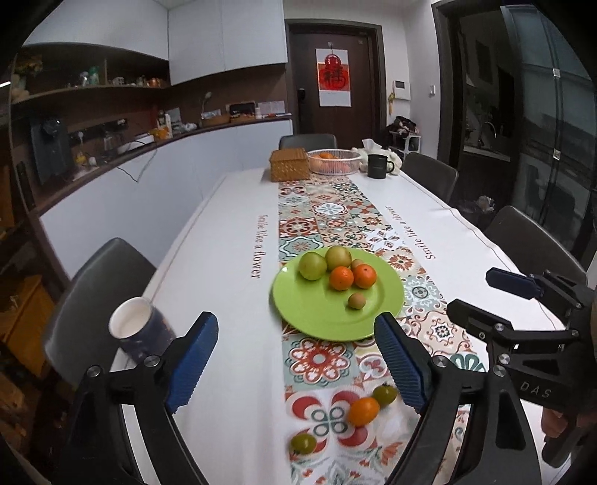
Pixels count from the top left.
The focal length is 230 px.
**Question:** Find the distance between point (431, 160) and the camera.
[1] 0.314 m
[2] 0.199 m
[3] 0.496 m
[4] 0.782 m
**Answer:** 4

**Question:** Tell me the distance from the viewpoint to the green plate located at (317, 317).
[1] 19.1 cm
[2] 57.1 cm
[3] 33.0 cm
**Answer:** 3

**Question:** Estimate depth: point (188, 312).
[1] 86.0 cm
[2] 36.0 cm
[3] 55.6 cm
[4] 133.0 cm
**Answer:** 2

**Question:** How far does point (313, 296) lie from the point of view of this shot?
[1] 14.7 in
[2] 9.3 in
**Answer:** 1

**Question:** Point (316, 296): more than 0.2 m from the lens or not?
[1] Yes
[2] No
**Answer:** 1

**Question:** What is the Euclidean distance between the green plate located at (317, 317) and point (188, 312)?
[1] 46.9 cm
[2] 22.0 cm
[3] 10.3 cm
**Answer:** 2

